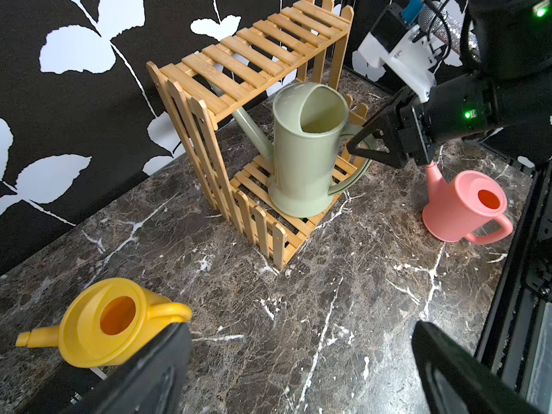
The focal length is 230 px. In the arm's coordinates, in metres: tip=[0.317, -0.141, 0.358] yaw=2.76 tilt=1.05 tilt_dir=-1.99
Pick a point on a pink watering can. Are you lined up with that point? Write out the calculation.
Pink watering can: at (467, 201)
Where the gripper would land if lowered straight down: (287, 354)
Offset right in the picture: about 0.316 m
Offset up in the picture: about 0.212 m
Picture right, in the arm's axes = (cos(yaw), sin(yaw)) = (cos(2.76), sin(2.76)) = (-0.928, 0.372)
Picture up, in the arm's axes = (-sin(yaw), cos(yaw)) = (-0.372, -0.928)
Move = offset right * picture right + offset up * picture up = 0.316 * (-0.928, 0.372) + 0.212 * (-0.372, -0.928) = (-0.372, -0.079) m
New position = tip + move = (0.317, -0.141) + (-0.372, -0.079) = (-0.055, -0.220) m
Length of the move = sqrt((-0.372)^2 + (-0.079)^2) = 0.380 m
Lined up (within 0.02 m)? 0.380 >= 0.02, so no
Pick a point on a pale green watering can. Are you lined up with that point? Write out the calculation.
Pale green watering can: at (311, 109)
Where the gripper would land if lowered straight down: (287, 354)
Offset right in the picture: about 0.028 m
Offset up in the picture: about 0.311 m
Picture right, in the arm's axes = (cos(yaw), sin(yaw)) = (cos(2.76), sin(2.76)) = (-0.928, 0.372)
Picture up, in the arm's axes = (-sin(yaw), cos(yaw)) = (-0.372, -0.928)
Move = offset right * picture right + offset up * picture up = 0.028 * (-0.928, 0.372) + 0.311 * (-0.372, -0.928) = (-0.142, -0.278) m
New position = tip + move = (0.317, -0.141) + (-0.142, -0.278) = (0.175, -0.419) m
Length of the move = sqrt((-0.142)^2 + (-0.278)^2) = 0.312 m
Lined up (within 0.02 m)? 0.312 >= 0.02, so no
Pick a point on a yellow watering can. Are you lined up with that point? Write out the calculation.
Yellow watering can: at (118, 314)
Where the gripper would land if lowered straight down: (287, 354)
Offset right in the picture: about -0.225 m
Offset up in the picture: about 0.040 m
Picture right, in the arm's axes = (cos(yaw), sin(yaw)) = (cos(2.76), sin(2.76)) = (-0.928, 0.372)
Picture up, in the arm's axes = (-sin(yaw), cos(yaw)) = (-0.372, -0.928)
Move = offset right * picture right + offset up * picture up = -0.225 * (-0.928, 0.372) + 0.040 * (-0.372, -0.928) = (0.194, -0.121) m
New position = tip + move = (0.317, -0.141) + (0.194, -0.121) = (0.511, -0.262) m
Length of the move = sqrt(0.194^2 + (-0.121)^2) = 0.229 m
Lined up (within 0.02 m)? 0.229 >= 0.02, so no
